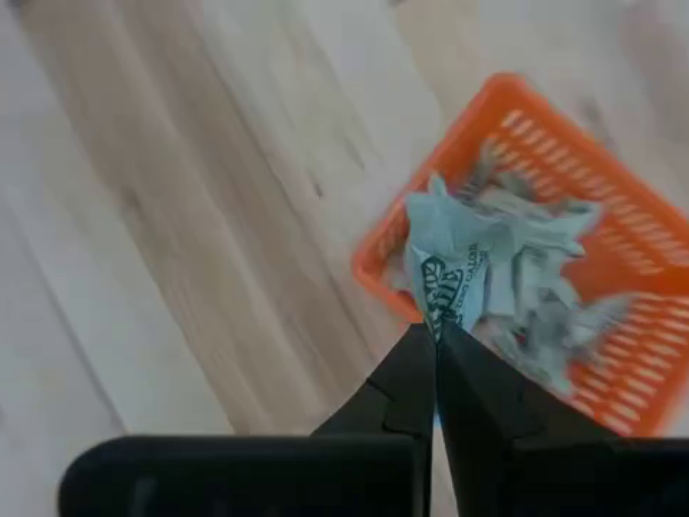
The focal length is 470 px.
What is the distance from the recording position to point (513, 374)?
0.076 meters

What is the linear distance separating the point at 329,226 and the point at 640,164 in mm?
185

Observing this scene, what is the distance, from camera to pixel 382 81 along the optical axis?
0.836 ft

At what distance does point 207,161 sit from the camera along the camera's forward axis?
0.248 meters

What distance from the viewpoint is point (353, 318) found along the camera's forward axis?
244mm

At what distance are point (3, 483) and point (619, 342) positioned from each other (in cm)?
31.0

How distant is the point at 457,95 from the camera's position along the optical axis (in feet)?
0.839

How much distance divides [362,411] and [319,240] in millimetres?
185

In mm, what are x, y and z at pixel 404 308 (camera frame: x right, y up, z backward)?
(24, -20, -187)

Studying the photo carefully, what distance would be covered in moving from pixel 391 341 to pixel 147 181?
14.9 cm

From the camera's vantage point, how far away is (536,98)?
196mm

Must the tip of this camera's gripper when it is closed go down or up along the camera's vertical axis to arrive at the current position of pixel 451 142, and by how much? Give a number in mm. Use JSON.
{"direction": "up", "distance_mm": 68}

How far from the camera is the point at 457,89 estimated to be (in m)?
0.256

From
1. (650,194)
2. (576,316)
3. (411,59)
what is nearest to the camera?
(650,194)

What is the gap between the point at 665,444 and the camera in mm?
34

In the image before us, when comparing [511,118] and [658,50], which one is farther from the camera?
[658,50]

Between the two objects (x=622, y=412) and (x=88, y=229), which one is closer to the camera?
(x=622, y=412)

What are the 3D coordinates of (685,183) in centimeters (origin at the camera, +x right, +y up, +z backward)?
(20.2, 4.5, -25.7)

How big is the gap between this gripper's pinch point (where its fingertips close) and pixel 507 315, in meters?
0.131

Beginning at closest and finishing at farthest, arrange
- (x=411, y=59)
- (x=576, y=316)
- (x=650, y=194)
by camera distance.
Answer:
(x=650, y=194) < (x=576, y=316) < (x=411, y=59)

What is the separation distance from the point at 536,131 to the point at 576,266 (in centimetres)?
8.3

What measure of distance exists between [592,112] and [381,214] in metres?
0.138

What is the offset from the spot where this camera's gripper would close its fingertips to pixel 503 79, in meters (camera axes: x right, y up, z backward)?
(0.048, 0.097, -0.089)

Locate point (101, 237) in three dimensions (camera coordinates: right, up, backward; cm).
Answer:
(-12.0, 1.0, -24.3)

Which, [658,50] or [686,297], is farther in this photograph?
[658,50]

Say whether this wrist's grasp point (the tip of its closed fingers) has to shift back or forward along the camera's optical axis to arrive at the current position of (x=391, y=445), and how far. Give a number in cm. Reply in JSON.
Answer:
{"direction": "back", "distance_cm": 7.2}

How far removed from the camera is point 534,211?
212 mm
